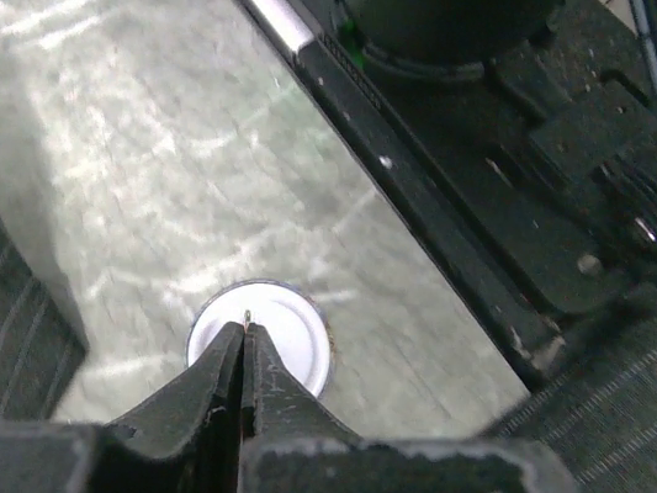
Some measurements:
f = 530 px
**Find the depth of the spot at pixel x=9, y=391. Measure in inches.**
5.8 inches from the camera.

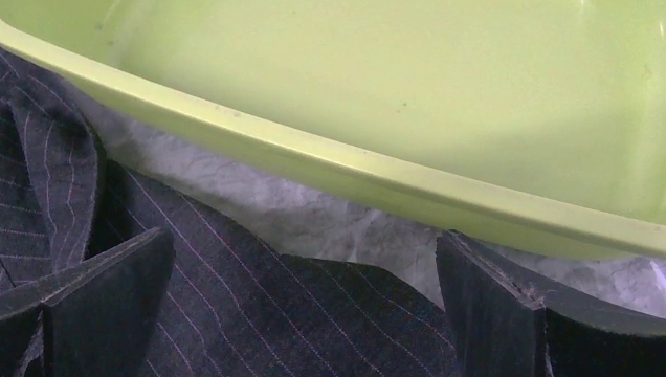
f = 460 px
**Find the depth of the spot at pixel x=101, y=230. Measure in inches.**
8.2 inches from the camera.

